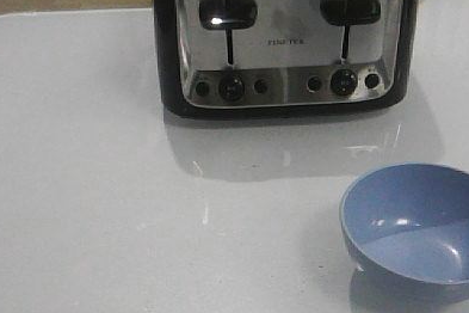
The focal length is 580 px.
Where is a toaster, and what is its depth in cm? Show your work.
Position in the image: (255, 42)
Edge pixels: (155, 44), (411, 44)
Size in the image = 411 - 155 = 256 px
True size ~ 25.9 cm
Depth = focal length * true size / size in the image = 580 * 25.9 / 256 = 58.7 cm
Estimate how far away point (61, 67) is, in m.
0.750
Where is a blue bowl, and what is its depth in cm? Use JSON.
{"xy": [431, 232], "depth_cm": 50.1}
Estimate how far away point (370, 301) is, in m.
0.463
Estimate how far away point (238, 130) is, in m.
0.638
